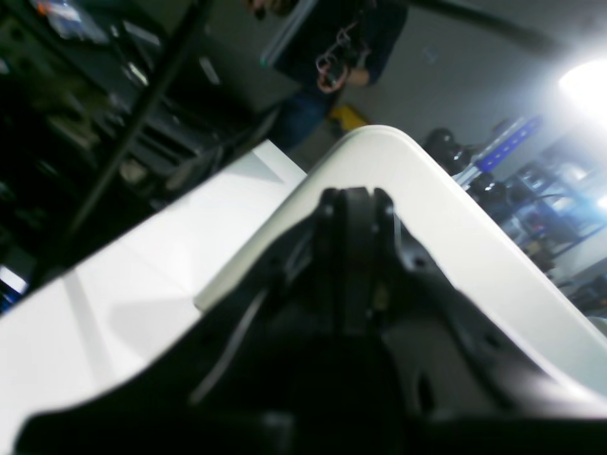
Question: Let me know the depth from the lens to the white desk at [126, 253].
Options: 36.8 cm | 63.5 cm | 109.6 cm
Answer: 63.5 cm

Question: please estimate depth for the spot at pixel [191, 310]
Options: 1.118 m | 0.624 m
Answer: 0.624 m

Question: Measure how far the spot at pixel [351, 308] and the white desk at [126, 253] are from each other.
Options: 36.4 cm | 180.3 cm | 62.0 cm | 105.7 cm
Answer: 62.0 cm

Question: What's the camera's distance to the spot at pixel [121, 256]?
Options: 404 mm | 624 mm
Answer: 624 mm

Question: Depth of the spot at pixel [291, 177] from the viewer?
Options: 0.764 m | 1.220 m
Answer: 1.220 m

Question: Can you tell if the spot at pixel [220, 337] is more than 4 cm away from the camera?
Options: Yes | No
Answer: Yes

